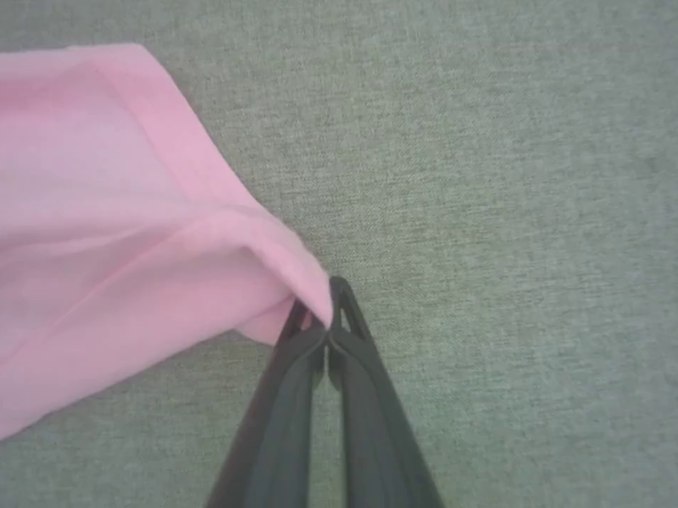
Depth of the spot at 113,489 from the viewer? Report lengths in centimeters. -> about 10.6cm
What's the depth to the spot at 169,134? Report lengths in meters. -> about 0.115m
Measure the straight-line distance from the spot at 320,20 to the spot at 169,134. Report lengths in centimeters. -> about 6.7cm
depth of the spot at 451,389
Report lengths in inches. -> about 4.3in
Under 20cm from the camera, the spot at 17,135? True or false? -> true
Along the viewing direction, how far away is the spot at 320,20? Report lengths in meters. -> about 0.121m
